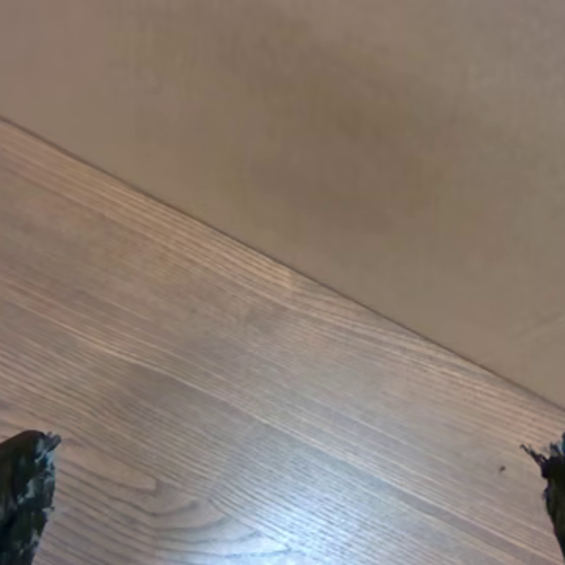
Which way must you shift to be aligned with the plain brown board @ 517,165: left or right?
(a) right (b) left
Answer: (a)
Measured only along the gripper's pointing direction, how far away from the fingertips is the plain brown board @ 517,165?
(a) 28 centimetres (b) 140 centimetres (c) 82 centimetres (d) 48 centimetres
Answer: (a)
